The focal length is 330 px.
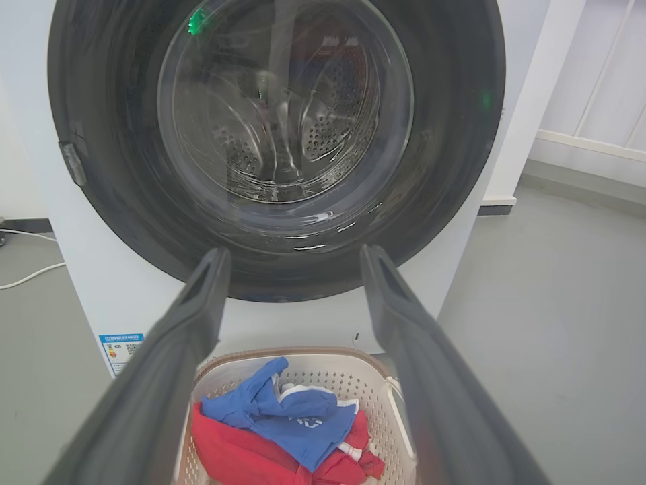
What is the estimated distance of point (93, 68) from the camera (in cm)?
30.3

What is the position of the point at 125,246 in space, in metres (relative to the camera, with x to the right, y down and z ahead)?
(-0.269, 0.005, 0.437)

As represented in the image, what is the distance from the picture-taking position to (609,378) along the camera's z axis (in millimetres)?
711

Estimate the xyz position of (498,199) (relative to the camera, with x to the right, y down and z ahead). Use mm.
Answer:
(681, -166, 1300)

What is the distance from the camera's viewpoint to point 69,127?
1.046 ft

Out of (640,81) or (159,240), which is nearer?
(159,240)

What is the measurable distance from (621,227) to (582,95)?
65.8 centimetres

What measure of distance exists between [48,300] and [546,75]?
1.596 m

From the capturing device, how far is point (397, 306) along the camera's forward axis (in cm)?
7.4

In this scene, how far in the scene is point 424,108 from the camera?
0.392m

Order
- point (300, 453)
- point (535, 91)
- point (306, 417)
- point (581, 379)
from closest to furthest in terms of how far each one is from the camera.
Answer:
1. point (300, 453)
2. point (306, 417)
3. point (581, 379)
4. point (535, 91)

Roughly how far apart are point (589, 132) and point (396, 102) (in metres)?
1.686

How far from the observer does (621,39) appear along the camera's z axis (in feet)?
4.383

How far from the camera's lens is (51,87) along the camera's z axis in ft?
0.995

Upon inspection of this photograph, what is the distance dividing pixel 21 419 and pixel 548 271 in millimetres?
1330

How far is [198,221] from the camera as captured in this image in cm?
42.8

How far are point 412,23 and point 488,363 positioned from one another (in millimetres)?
679

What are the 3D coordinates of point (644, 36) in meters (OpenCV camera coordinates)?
(1.318, -0.841, 1.287)

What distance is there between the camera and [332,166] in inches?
19.18

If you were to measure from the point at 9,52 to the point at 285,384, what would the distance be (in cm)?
54.6

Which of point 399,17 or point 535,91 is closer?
point 399,17

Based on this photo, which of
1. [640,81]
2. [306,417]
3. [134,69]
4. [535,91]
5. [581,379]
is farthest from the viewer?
[640,81]
